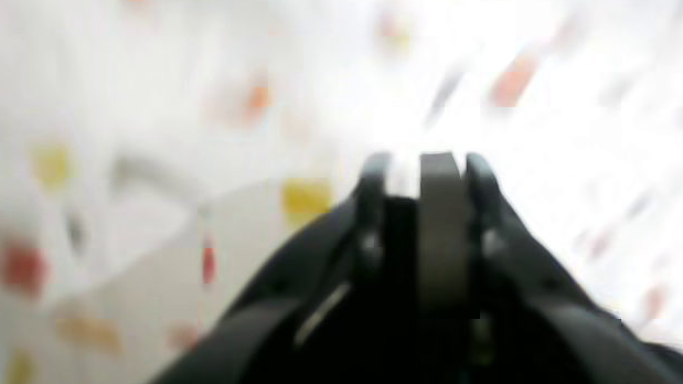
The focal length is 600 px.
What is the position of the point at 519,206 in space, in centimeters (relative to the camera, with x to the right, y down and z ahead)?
(4.8, 0.4, 15.6)

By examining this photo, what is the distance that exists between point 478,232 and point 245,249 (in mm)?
68

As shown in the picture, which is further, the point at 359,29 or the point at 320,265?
the point at 359,29

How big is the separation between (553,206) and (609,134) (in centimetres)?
2.6

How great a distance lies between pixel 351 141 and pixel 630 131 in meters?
0.078

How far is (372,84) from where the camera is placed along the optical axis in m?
0.153

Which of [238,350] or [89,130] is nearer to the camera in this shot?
[238,350]

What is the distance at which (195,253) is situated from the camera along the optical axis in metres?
0.148

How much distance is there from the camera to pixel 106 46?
5.71 inches

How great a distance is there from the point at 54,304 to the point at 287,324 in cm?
8.6

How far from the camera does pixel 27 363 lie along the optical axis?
143 millimetres

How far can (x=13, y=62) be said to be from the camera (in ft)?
0.467

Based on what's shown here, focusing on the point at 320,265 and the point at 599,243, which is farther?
the point at 599,243

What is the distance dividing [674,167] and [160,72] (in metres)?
0.137

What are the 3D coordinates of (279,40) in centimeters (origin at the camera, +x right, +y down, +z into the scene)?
(-1.4, -3.6, 15.0)

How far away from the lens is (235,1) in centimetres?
14.9

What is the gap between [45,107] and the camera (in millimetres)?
143

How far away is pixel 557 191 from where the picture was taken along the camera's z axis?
0.157m

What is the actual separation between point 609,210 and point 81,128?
0.134 meters

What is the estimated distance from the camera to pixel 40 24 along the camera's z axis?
14.3 cm

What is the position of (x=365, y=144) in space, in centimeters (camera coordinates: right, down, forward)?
(0.7, -1.2, 15.2)
